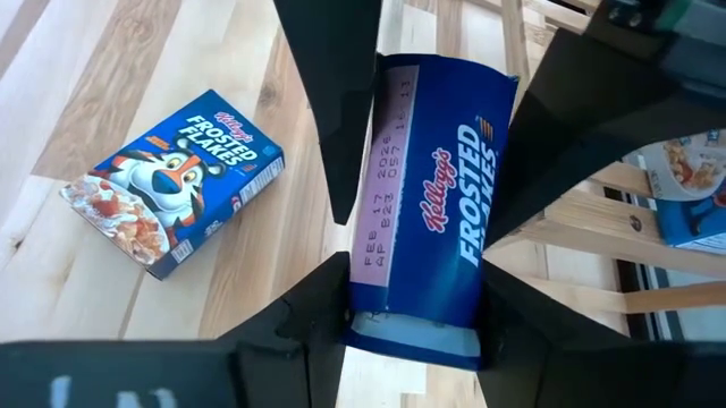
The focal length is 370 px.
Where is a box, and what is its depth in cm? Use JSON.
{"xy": [162, 193], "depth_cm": 23.5}
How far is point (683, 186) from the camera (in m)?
0.176
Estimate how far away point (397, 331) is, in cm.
8.0
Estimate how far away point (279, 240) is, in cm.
29.2
